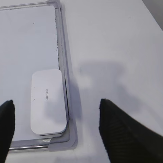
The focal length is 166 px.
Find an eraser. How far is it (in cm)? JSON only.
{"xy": [49, 102], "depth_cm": 29.6}
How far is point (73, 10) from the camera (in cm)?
51.8
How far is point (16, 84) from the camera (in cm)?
36.5
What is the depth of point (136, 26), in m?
0.453
